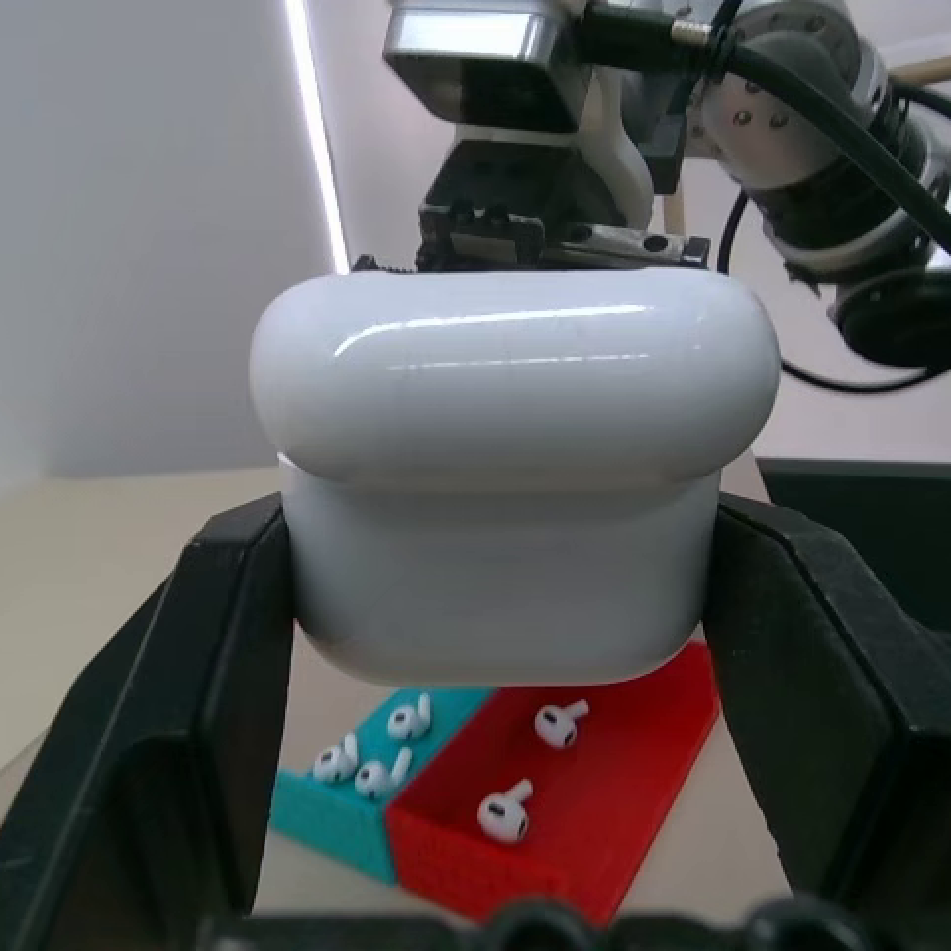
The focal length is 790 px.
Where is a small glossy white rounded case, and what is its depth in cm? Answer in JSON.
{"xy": [504, 444], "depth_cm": 7.4}
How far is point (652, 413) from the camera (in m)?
0.07
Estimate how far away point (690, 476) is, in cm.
7.7
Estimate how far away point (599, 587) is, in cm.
8.7
